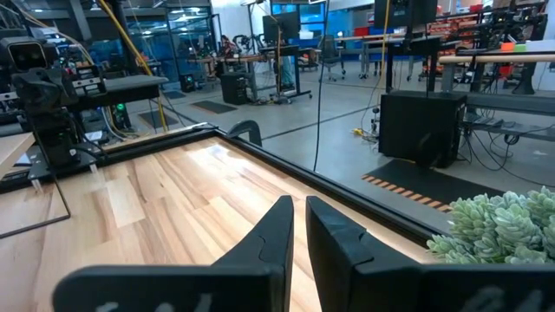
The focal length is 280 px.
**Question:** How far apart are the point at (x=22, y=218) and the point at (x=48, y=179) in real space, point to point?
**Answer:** Approximately 15.2 cm.

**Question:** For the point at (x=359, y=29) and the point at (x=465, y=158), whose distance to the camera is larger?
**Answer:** The point at (x=359, y=29).

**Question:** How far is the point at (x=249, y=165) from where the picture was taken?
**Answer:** Approximately 60.4 cm.

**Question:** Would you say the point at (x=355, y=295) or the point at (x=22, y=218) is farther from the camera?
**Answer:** The point at (x=22, y=218).

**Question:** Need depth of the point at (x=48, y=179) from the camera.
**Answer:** Approximately 59.5 cm.

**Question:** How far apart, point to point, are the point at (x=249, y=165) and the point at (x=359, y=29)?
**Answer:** Approximately 523.9 cm.

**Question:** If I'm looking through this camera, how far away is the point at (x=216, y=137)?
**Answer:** Approximately 80.7 cm.

